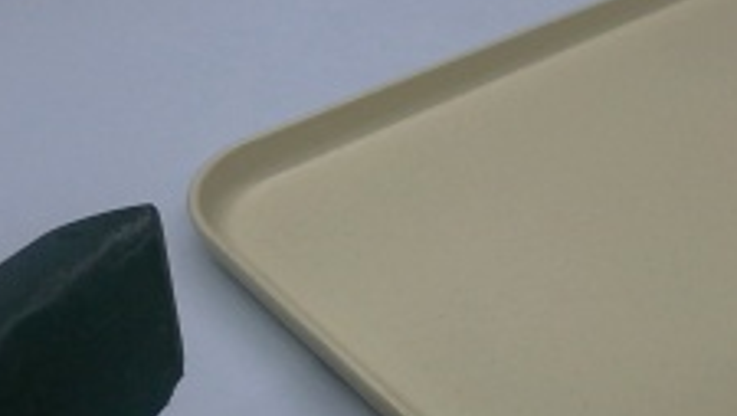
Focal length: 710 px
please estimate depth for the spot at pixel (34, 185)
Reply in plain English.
It's roughly 25.6cm from the lens.
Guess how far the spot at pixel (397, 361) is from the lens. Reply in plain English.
I'd say 18.1cm.
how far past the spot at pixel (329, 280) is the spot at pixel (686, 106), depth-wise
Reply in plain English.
Roughly 6.8cm.
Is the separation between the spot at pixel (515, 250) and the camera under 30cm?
yes
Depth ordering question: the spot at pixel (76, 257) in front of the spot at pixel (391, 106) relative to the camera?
yes
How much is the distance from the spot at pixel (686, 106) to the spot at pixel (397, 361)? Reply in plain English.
~17.3cm
